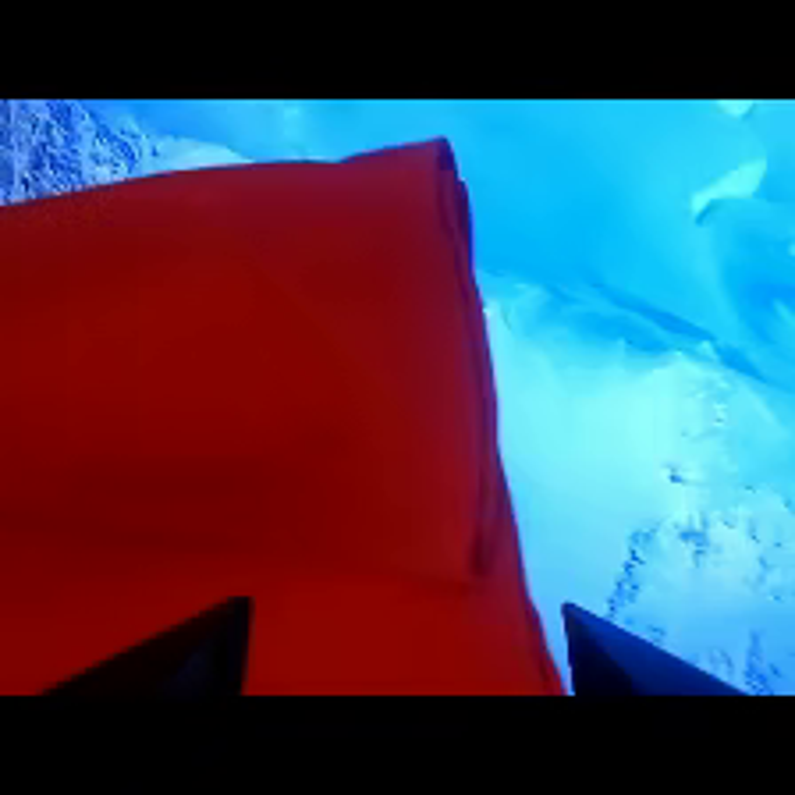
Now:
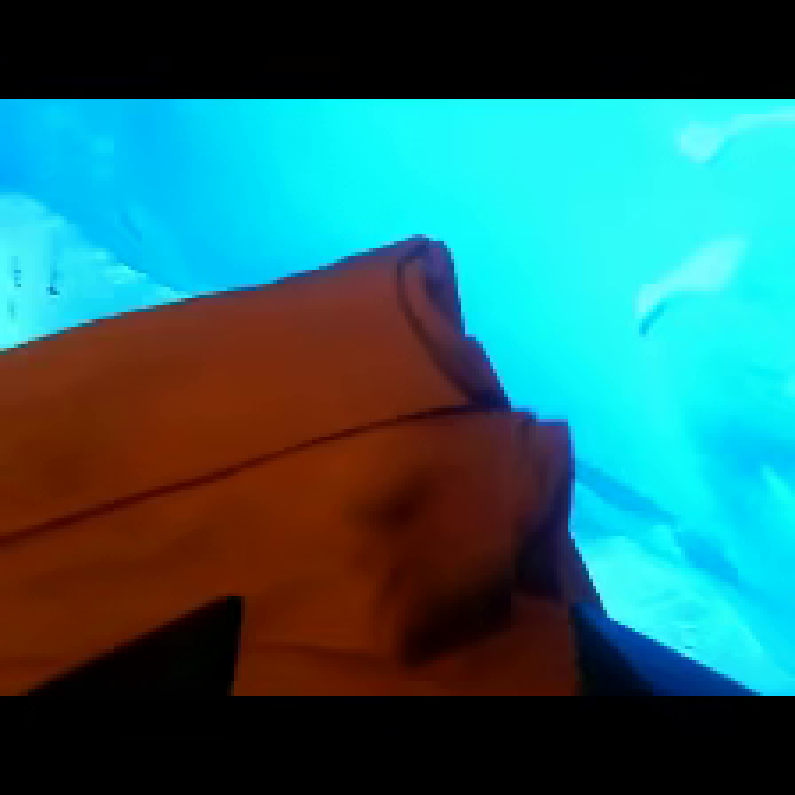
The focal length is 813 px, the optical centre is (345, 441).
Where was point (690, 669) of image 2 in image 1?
on the gripper
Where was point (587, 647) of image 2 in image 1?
on the gripper
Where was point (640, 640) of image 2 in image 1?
on the gripper
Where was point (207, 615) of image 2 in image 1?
on the gripper
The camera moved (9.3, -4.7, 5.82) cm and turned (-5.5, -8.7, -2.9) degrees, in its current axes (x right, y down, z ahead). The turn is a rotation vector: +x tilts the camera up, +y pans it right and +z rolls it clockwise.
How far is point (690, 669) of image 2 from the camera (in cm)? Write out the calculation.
Match in image 1: it moves with the camera, so can't triangulate
Estimated depth ≈ 12.6 cm
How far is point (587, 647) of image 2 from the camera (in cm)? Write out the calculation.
Match in image 1: it moves with the camera, so can't triangulate
Estimated depth ≈ 14.7 cm
